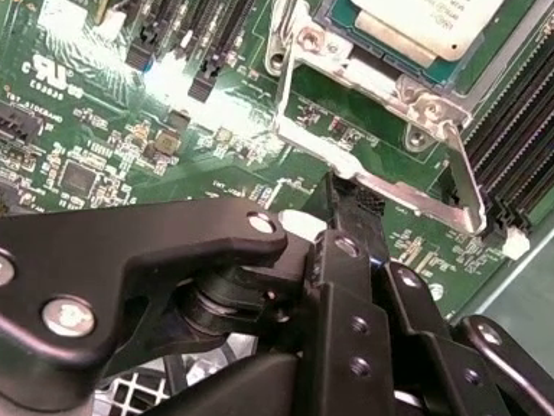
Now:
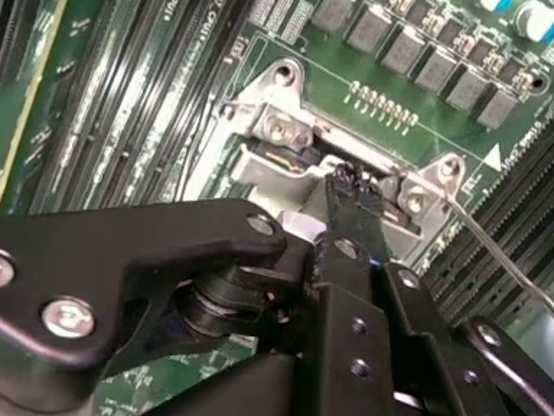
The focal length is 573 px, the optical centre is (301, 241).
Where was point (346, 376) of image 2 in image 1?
on the gripper
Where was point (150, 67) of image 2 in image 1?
out of view
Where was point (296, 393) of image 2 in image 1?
on the gripper
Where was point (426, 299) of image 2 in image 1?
on the gripper
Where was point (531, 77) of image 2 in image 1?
out of view
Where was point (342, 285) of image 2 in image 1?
on the gripper
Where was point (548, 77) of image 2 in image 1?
out of view
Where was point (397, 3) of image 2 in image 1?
out of view
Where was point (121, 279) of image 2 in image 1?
on the gripper
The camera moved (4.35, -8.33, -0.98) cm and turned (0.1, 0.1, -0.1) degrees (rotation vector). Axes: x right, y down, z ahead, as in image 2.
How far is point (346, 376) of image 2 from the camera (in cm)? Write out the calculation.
In image 1: it moves with the camera, so can't triangulate
Depth ≈ 8.1 cm
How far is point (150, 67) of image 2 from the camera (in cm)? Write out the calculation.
In image 1: out of view, so can't triangulate
Depth ≈ 15.1 cm
